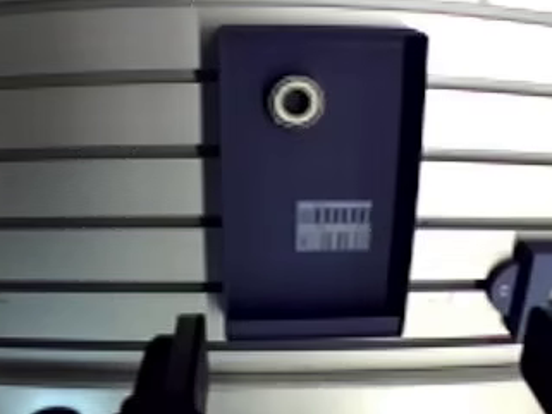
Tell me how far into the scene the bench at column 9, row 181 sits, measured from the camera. about 42.7 cm
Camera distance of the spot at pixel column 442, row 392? about 50.1 cm
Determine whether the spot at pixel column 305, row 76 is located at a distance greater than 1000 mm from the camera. no
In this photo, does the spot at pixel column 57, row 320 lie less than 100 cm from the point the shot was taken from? yes
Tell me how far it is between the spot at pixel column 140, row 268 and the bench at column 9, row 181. about 11.1 cm
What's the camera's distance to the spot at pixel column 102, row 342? about 48.0 cm
